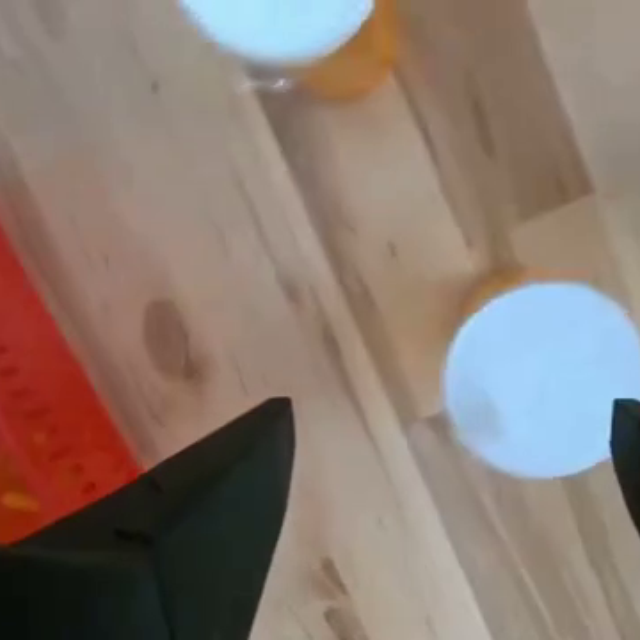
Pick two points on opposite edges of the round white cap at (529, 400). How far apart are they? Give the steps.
Actual span ~ 4.4 cm
Endpoints: (488, 464), (598, 294)
Span in pixels = sqrt((598 - 488)**2 + (464 - 294)**2) = 202 px
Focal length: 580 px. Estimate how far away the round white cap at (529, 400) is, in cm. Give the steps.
Distance = focal length * actual span / span in pixels = 580 * 4.4 / 202 = 12.6 cm
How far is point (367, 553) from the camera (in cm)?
21.0
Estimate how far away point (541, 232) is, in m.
0.184
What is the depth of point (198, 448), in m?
0.083
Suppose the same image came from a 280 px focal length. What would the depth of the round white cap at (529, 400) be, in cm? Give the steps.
Distance = focal length * actual span / span in pixels = 280 * 4.4 / 202 = 6.1 cm
